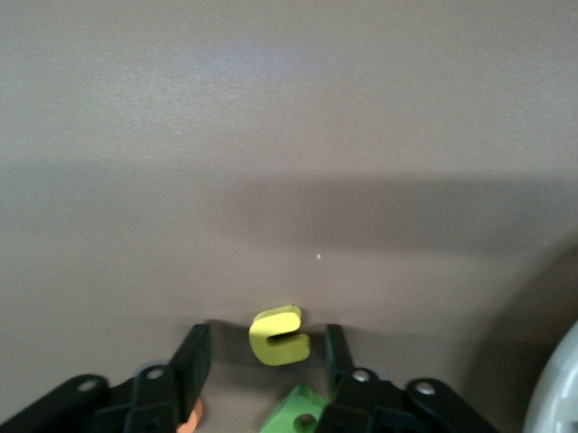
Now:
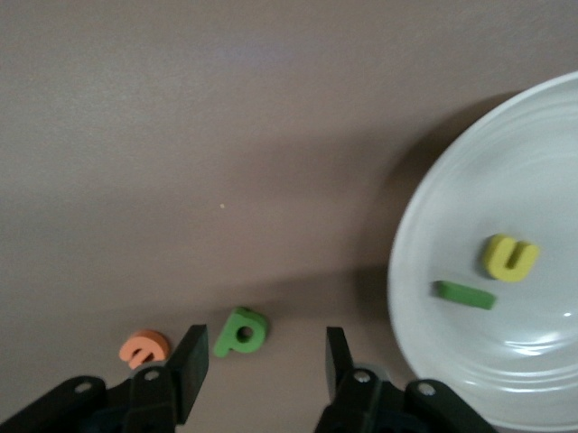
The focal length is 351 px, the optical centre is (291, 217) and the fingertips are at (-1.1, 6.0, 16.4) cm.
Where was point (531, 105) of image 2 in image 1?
out of view
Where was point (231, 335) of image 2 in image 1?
[288, 422]
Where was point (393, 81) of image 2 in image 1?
out of view
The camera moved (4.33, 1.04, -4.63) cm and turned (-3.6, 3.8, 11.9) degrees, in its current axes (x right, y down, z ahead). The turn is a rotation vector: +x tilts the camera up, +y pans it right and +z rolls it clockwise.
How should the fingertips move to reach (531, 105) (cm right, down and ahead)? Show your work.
In image 1: out of view, so can't triangulate
Estimated depth ≈ 16.6 cm
Right of the camera ≈ 11.5 cm
Down from the camera ≈ -5.4 cm
From the fingertips = (right, down, depth) - fingertips = (11.5, -5.4, 16.6) - (-1.1, 6.0, 16.4) = (12.6, -11.4, 0.2) cm
Between the fingers? no
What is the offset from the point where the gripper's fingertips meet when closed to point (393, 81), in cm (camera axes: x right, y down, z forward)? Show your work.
In image 1: out of view, so can't triangulate
Estimated depth ≈ 17.7 cm
Right of the camera = (x - centre x) * depth / focal length = (393 - 291) * 17.7 / 351 = 5.1 cm
Down from the camera = (y - centre y) * depth / focal length = (81 - 217) * 17.7 / 351 = -6.9 cm
From the fingertips = (right, down, depth) - fingertips = (5.1, -6.9, 17.7) - (-1.1, 6.0, 16.4) = (6.2, -12.9, 1.3) cm
Between the fingers? no
